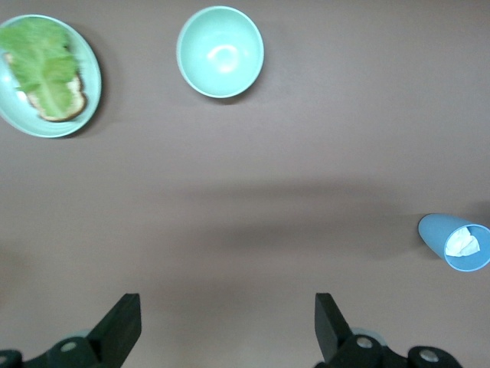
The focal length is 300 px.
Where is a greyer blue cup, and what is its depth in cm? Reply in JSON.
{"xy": [436, 226], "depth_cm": 49.8}
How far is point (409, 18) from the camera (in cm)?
48.9
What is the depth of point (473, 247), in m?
0.506
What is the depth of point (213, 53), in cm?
50.3
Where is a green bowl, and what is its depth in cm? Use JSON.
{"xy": [220, 44], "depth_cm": 49.8}
